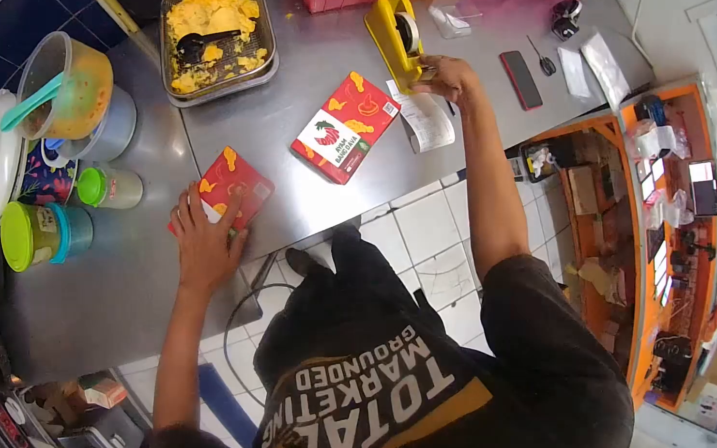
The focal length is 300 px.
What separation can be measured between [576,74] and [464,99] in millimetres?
594

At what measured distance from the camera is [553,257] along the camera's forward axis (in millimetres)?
1571

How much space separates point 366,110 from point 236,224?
285 millimetres

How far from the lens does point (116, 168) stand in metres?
0.445

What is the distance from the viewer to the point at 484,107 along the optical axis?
38.4 centimetres

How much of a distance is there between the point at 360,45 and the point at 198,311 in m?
0.609

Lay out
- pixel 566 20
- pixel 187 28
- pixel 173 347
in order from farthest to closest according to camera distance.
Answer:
pixel 566 20 > pixel 187 28 > pixel 173 347

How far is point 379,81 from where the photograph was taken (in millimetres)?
591

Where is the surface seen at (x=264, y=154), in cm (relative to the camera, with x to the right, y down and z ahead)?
(-18.0, -13.1, 53.9)

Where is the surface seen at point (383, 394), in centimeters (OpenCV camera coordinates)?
(2.9, 18.6, 28.7)

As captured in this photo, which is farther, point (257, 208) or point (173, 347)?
point (257, 208)

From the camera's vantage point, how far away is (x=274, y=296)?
1421 millimetres

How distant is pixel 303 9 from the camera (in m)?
0.521

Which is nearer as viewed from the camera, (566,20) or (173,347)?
(173,347)

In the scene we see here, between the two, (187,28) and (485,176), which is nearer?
(485,176)

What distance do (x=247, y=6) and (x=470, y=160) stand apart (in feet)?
1.622

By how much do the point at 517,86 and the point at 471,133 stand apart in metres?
0.356

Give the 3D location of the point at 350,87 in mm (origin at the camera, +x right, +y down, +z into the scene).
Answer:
(-13, -234, 476)

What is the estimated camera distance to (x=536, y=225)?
5.337 ft

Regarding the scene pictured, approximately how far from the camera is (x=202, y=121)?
50.2cm

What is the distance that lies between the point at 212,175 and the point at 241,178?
0.051m

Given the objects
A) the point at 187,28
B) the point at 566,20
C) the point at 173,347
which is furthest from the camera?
the point at 566,20

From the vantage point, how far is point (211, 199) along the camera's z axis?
17.42 inches
